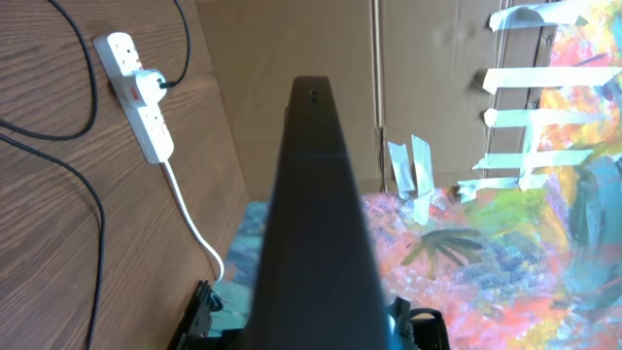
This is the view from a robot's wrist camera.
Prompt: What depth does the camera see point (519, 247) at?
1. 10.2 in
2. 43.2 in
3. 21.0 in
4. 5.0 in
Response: 2

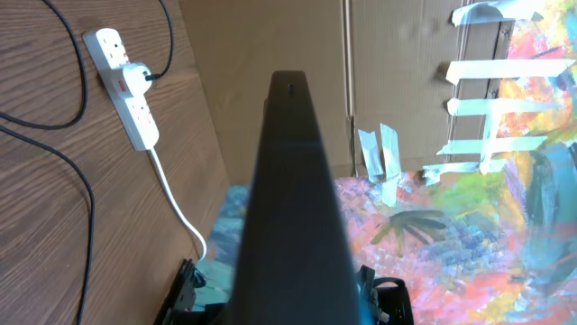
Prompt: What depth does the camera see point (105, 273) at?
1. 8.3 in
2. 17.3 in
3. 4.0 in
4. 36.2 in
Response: 2

